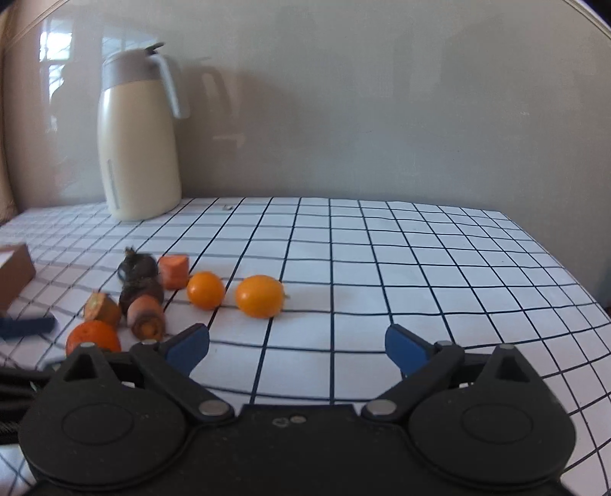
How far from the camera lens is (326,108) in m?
0.414

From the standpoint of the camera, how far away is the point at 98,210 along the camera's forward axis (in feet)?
1.508

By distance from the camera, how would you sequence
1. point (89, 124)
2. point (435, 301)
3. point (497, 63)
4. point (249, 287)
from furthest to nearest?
point (89, 124) → point (497, 63) → point (435, 301) → point (249, 287)

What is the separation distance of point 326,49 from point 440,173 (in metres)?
0.287

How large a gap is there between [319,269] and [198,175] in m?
0.332

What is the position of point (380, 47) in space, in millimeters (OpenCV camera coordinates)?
(131, -342, 351)

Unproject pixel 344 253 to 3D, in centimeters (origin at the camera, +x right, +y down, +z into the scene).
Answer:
(5.0, -0.7, 31.4)

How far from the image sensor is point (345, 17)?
1.083 feet

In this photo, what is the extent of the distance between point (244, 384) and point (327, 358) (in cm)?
5.9

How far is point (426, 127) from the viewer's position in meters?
0.408

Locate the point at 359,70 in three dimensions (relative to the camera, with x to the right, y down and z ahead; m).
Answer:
(0.097, -0.303, 0.377)

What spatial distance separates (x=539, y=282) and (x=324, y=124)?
0.392m

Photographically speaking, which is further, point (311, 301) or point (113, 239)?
point (113, 239)

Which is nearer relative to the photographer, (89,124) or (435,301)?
(435,301)

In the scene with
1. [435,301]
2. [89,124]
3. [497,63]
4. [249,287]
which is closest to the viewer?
[249,287]

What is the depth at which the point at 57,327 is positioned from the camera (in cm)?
19.3

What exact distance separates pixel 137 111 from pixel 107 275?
0.239m

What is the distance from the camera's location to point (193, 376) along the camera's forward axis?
6.71 inches

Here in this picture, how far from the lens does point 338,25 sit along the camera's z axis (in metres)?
0.339

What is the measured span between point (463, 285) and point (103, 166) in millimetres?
515

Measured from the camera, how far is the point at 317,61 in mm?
376

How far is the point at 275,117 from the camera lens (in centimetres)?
42.8
